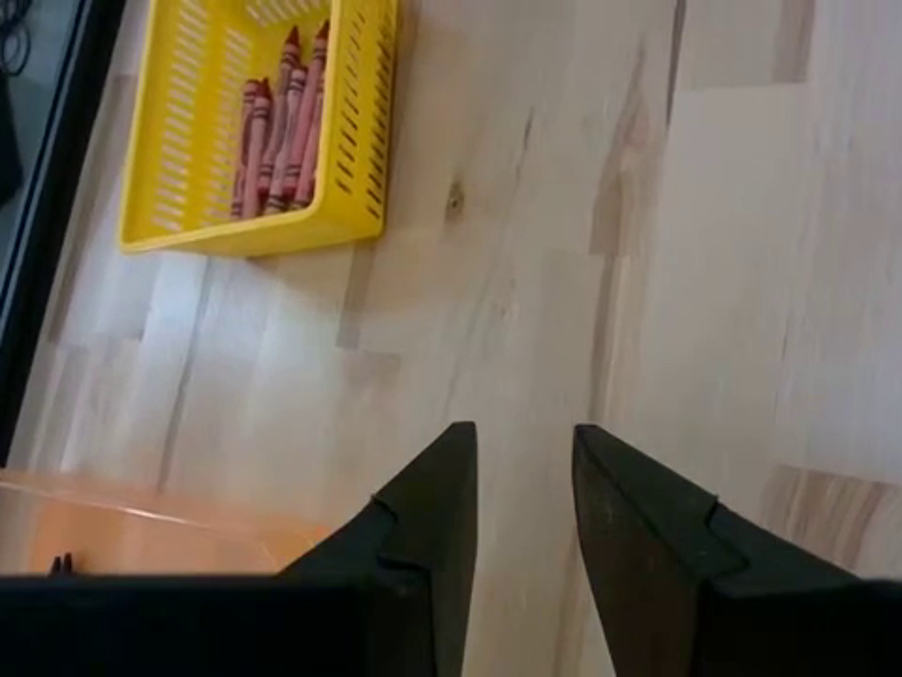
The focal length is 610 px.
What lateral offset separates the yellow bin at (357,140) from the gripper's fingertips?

Left: 5.7 cm.

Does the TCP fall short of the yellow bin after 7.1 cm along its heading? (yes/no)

Yes.

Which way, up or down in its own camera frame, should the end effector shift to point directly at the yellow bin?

Up.

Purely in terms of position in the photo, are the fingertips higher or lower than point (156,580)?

Higher.

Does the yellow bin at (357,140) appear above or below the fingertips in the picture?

Above.

